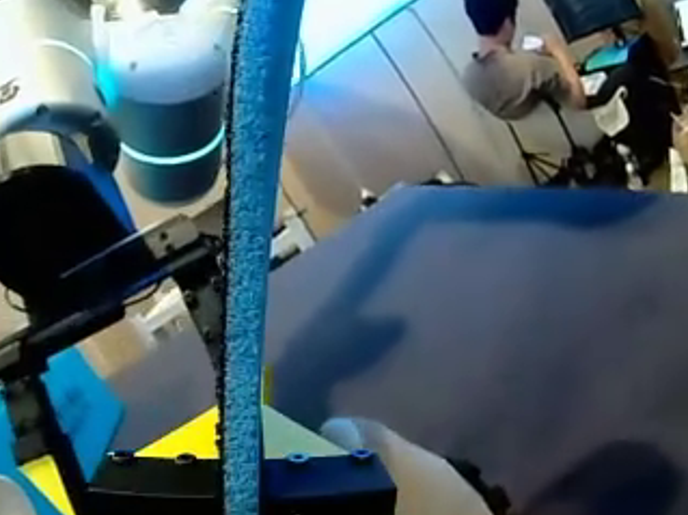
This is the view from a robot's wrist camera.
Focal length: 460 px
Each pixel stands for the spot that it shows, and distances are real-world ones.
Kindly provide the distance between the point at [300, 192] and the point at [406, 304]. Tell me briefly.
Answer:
approx 70.4 in
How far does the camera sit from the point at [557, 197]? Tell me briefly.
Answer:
Estimated at 18.5 in.
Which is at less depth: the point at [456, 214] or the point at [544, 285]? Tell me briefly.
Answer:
The point at [544, 285] is nearer the lens.
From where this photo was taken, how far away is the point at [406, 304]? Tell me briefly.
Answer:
I'd say 18.5 in.
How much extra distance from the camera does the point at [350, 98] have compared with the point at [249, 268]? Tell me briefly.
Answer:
Around 79.3 in deeper.
